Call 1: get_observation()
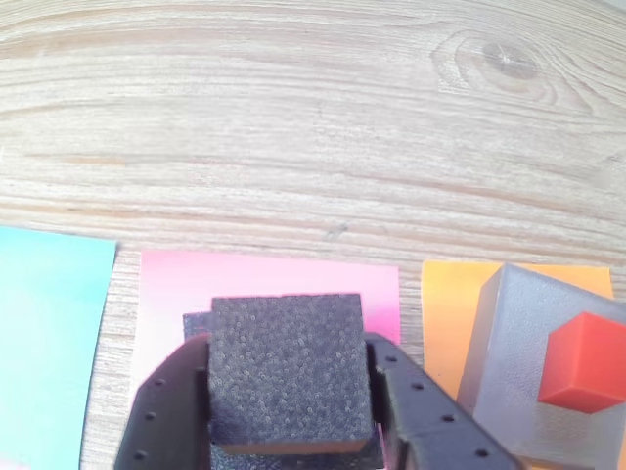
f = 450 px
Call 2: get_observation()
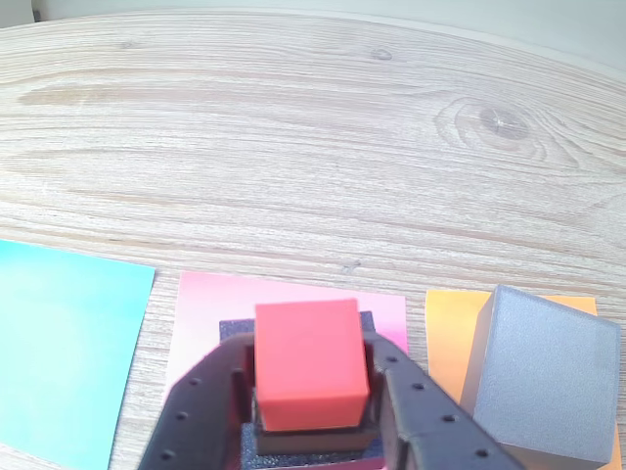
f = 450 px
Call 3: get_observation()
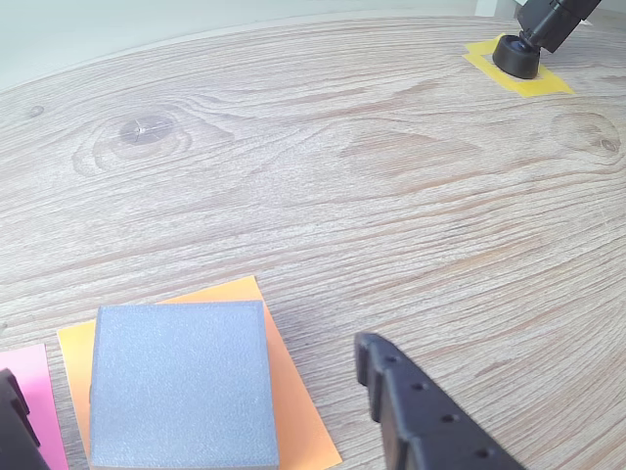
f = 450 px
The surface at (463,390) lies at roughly 25 centimetres from the camera.
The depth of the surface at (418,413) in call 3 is 9 centimetres.
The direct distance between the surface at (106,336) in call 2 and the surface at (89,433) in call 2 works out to 6 centimetres.
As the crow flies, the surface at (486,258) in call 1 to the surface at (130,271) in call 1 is 18 centimetres.
